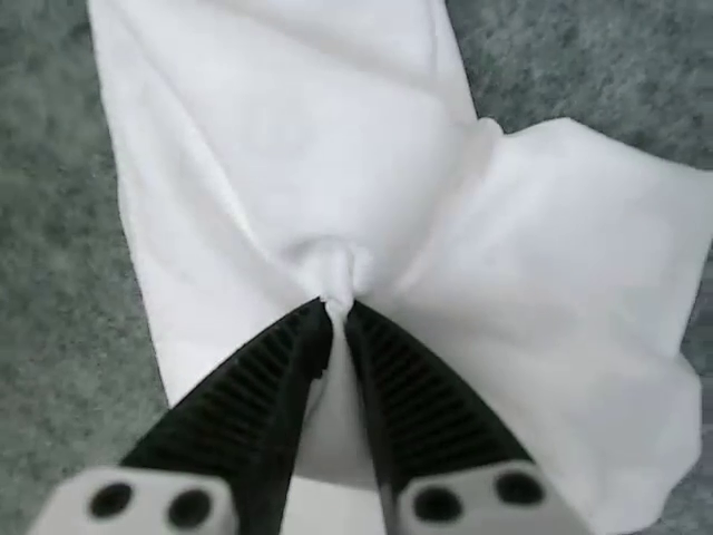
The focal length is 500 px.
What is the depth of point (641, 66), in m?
0.123
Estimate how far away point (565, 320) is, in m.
0.141
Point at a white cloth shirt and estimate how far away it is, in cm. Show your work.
Location: (280, 146)
Edges: (136, 267), (701, 267)
Apparent span = 701 - 136 = 565 px
True span ≈ 15.6 cm
Depth = focal length * true span / apparent span = 500 * 15.6 / 565 = 13.8 cm
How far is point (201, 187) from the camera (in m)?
0.132
